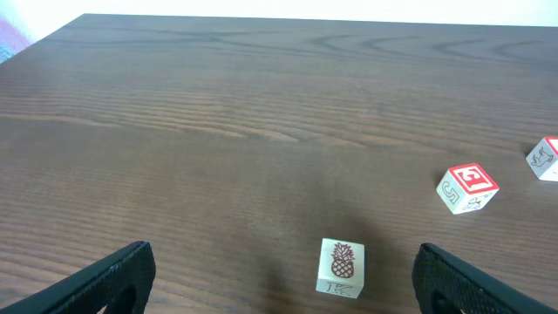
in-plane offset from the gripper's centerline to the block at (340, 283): 4.0 centimeters right; 8.5 centimeters down
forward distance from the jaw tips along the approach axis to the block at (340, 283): 6.1 centimeters
